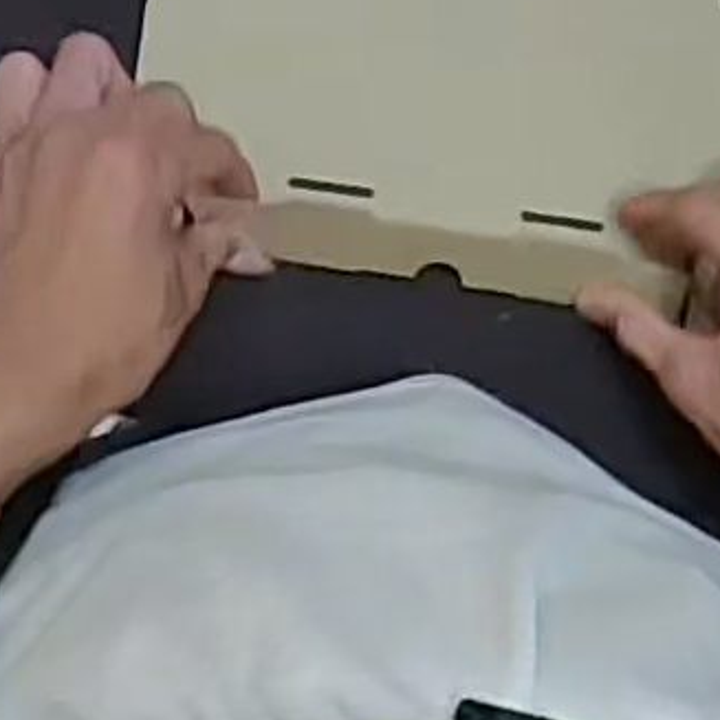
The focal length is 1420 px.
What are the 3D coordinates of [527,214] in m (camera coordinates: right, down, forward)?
(0.068, -0.059, 0.573)

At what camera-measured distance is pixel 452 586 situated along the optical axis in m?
0.357

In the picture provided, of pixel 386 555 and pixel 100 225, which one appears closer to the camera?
pixel 386 555

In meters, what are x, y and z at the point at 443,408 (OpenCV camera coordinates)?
(0.027, 0.016, 0.462)

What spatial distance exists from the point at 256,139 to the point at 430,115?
72mm

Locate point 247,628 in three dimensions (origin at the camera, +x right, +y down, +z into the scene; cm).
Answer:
(-2.7, 6.4, 34.7)

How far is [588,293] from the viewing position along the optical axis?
559 mm

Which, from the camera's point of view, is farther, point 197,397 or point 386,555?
point 197,397

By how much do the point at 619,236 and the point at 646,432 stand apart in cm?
8.0

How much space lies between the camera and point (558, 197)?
1.885 feet

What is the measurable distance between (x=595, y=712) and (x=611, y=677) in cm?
1.7

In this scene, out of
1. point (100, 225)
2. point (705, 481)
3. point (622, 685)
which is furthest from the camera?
point (705, 481)

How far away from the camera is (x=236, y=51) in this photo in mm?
562

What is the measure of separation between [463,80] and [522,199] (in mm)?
55

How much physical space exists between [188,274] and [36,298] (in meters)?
0.061

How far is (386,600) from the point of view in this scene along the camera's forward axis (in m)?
0.353

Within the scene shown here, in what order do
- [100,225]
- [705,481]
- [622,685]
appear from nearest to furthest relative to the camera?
[622,685] < [100,225] < [705,481]

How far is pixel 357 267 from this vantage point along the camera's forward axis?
56.2 cm

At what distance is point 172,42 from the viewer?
557 mm

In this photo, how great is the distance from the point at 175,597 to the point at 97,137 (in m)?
0.176

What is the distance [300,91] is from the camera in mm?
567

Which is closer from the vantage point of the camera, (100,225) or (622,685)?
(622,685)

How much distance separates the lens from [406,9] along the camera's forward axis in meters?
0.575
